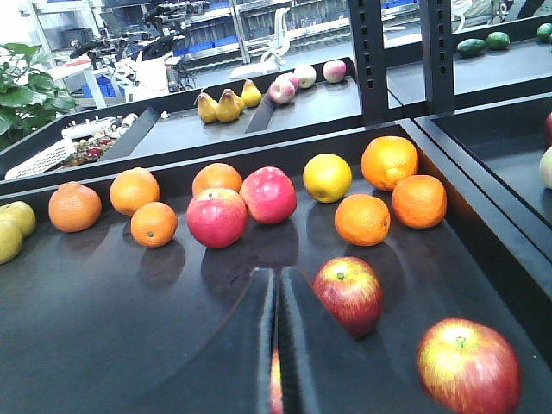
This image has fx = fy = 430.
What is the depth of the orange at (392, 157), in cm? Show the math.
True size ≈ 9.3 cm
Edges: (364, 177), (411, 144)
Apparent size = sqrt((411 - 364)^2 + (177 - 144)^2) = 57 px
Distance = focal length * true size / apparent size = 430 * 9.3 / 57 = 70.2 cm
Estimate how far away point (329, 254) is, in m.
0.603
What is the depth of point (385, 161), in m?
0.688
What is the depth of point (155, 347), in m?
0.510
